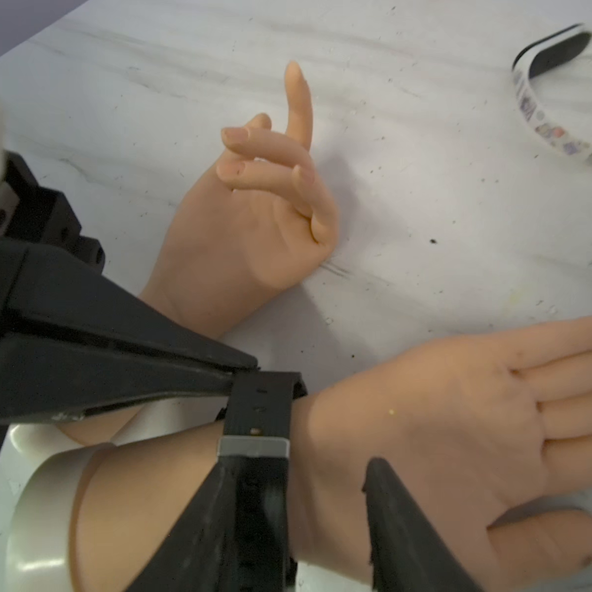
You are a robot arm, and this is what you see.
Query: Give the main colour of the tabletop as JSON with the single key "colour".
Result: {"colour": "white"}
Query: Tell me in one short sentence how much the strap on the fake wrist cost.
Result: I can't tell what the strap cost from a photo.
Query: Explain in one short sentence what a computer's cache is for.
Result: A cache keeps often-used data close at hand so the computer can get to it faster.
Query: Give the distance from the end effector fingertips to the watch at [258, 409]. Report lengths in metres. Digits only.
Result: 0.023
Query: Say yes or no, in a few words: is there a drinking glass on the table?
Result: No, there isn't one.
